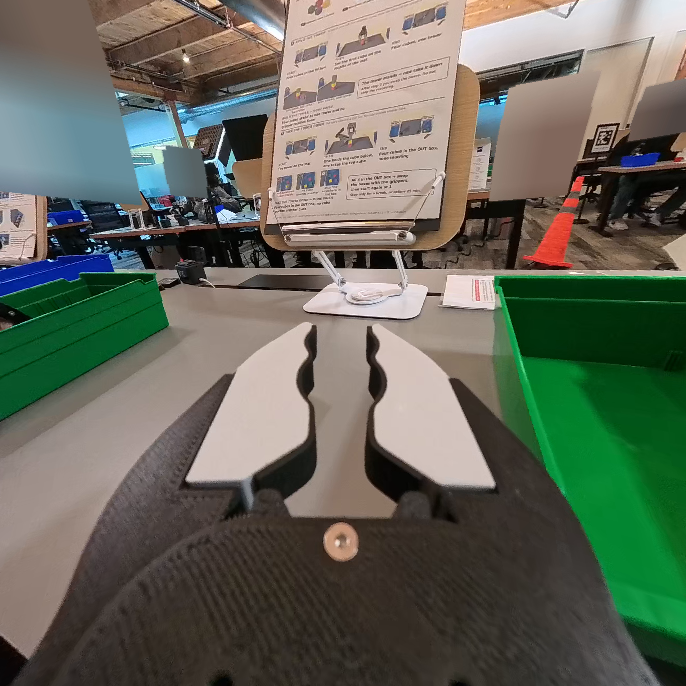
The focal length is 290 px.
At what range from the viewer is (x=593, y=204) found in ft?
15.442

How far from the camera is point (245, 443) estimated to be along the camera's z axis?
2.83 inches

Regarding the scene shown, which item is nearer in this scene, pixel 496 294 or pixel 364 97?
pixel 496 294

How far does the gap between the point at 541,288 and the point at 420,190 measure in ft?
0.662

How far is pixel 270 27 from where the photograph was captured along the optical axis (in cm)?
352.1

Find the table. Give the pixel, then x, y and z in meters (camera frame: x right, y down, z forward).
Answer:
(74,464), at (-0.267, 0.121, 0.287)

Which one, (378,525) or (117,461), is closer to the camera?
(378,525)

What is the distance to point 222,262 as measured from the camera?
241.2 centimetres

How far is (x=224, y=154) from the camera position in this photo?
190.6 cm

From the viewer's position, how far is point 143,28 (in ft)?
15.765

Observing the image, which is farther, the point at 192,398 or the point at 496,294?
the point at 192,398

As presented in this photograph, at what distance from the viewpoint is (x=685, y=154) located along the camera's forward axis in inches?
119.79

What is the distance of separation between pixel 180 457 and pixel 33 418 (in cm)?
45.5

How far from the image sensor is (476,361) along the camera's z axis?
367 millimetres

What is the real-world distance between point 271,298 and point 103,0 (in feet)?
21.596

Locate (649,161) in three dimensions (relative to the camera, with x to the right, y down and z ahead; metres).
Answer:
(3.211, -1.907, 3.020)

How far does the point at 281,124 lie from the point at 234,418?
22.01 inches

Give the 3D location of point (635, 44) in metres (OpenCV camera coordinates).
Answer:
(4.732, -4.836, 4.657)
